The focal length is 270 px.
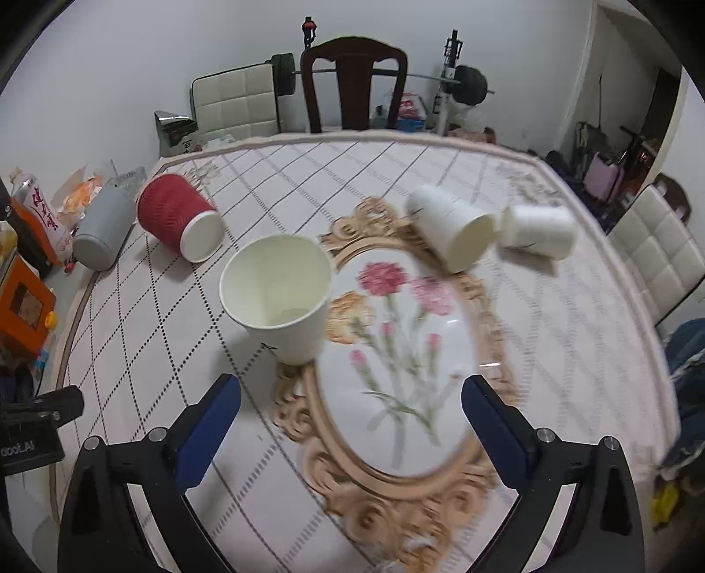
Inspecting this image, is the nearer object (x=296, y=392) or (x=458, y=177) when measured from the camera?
(x=296, y=392)

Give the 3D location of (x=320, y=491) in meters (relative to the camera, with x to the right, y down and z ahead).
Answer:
(-0.022, 0.141, 0.163)

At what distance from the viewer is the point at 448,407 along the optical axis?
200 mm

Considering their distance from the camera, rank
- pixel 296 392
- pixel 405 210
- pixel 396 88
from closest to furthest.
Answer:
pixel 296 392 → pixel 405 210 → pixel 396 88

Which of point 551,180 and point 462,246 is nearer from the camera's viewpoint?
point 462,246

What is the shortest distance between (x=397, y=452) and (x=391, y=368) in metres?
0.071

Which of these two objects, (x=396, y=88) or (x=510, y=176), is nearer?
(x=510, y=176)

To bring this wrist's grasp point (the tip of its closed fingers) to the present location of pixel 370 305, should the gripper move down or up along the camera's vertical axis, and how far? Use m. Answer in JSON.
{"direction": "up", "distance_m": 0.031}

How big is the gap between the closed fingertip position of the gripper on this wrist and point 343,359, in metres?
0.096

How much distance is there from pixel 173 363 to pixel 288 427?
5.02 inches

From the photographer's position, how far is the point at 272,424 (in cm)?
19.1

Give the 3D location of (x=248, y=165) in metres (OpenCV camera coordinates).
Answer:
(-0.175, -0.230, 0.402)

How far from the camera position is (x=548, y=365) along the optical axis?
21.8 cm

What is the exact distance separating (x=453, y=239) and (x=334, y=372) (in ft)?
0.521

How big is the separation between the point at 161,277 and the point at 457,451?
13.99 inches

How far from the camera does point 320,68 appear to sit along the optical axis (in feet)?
4.648

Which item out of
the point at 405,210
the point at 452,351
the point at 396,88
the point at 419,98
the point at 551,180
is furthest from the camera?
the point at 419,98

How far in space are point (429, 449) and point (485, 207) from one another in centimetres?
33.5

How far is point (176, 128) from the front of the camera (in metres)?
0.671

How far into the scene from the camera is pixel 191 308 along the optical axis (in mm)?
247

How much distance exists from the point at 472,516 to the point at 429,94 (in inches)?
97.12

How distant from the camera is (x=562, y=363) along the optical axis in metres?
0.218

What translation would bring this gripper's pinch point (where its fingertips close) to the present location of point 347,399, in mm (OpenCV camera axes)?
(-3, 43, 75)

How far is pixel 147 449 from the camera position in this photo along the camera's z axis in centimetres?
5.7

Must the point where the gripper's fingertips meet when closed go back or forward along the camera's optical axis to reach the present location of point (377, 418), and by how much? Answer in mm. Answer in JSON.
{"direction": "forward", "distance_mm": 67}

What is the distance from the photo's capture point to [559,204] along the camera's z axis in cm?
38.8

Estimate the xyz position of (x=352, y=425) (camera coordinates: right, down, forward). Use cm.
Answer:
(0.2, 9.7, 19.3)
